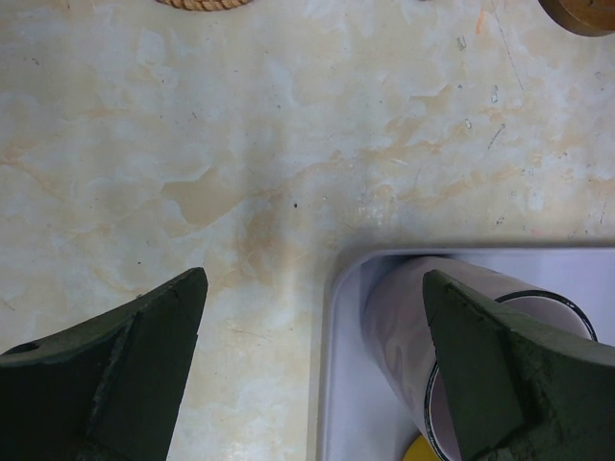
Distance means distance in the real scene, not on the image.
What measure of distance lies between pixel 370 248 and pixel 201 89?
0.430 ft

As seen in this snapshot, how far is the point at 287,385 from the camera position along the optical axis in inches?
9.22

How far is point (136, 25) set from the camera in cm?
18.5

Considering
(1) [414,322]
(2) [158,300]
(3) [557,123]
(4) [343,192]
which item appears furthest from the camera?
(3) [557,123]

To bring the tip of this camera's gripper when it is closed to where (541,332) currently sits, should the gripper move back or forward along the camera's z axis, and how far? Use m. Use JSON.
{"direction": "back", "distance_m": 0.065}

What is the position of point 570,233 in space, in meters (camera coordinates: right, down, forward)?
(0.182, 0.002, 0.262)

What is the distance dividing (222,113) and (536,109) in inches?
7.80

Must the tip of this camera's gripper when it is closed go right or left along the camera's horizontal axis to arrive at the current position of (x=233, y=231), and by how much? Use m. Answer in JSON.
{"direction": "left", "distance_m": 0.045}

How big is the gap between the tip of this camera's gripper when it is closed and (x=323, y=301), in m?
0.084

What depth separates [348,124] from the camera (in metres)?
0.216

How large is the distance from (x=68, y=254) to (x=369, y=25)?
0.672ft

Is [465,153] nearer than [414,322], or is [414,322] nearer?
[414,322]

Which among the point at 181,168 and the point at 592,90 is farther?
the point at 592,90

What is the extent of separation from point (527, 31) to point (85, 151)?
26.5 cm

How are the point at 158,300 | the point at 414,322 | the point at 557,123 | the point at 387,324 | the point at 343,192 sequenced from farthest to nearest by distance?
1. the point at 557,123
2. the point at 343,192
3. the point at 387,324
4. the point at 414,322
5. the point at 158,300

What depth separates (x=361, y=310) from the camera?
0.765 ft

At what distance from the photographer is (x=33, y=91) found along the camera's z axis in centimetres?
18.0

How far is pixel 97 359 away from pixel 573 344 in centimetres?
9.8

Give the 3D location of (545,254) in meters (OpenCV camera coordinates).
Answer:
(0.161, 0.016, 0.257)

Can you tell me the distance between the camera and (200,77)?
0.195 meters

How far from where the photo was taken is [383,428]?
0.824 ft

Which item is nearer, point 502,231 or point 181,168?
point 181,168

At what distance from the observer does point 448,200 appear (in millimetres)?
237

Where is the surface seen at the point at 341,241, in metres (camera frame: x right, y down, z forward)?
(0.018, 0.006, 0.226)

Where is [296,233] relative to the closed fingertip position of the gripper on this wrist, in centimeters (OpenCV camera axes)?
(-1.0, -1.8, 7.0)

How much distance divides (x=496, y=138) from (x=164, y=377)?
229 millimetres

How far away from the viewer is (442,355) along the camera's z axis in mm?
127
